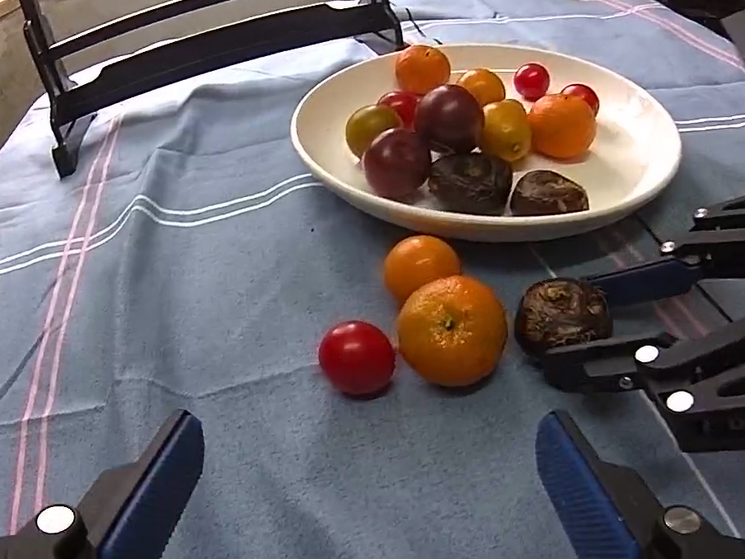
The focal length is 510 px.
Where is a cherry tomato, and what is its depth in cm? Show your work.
Location: (355, 355)
Endpoints: (335, 326), (380, 390)
Span in the image = √((380 - 335)² + (390 - 326)²) = 78 px
Physical span ≈ 3.1 cm
Depth = focal length × physical span / span in the image = 510 × 3.1 / 78 = 20.3 cm
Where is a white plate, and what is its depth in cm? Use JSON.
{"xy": [634, 158], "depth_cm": 29.1}
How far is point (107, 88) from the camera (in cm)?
43.0
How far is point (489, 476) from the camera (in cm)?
16.9
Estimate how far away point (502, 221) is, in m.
0.218
